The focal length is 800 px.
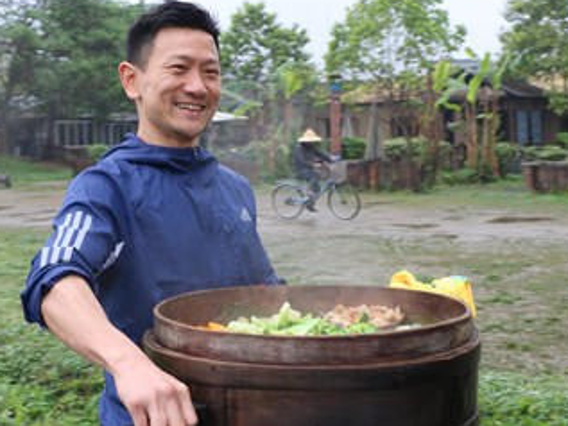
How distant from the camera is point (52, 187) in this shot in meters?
28.4

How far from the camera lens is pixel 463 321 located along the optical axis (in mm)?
1670

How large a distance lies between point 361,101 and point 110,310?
105ft

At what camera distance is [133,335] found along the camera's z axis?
2.04m

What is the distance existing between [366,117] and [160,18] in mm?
34496

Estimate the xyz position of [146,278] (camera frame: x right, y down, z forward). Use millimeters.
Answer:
(-347, 166, 2029)

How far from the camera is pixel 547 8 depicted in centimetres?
3007

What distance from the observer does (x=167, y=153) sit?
2.12 metres

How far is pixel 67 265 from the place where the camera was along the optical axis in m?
1.67

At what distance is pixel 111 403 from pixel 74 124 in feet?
142

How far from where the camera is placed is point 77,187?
196cm

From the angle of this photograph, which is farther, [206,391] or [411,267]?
[411,267]

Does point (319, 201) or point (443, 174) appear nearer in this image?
point (319, 201)

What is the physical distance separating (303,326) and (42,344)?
4419 millimetres

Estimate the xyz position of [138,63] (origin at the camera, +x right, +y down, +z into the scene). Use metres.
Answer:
(-0.38, -0.39, 2.12)

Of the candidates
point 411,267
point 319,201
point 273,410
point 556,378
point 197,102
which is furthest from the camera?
point 319,201

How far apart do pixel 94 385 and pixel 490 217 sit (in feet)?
37.5

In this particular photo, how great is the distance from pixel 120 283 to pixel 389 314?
2.26ft

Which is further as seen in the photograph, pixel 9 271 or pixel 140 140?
pixel 9 271

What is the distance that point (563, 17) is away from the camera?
29931mm

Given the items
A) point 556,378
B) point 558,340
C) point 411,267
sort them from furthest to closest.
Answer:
point 411,267 > point 558,340 > point 556,378

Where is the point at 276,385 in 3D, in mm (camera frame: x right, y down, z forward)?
(-13, 327, 1497)

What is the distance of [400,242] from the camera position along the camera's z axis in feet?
38.2
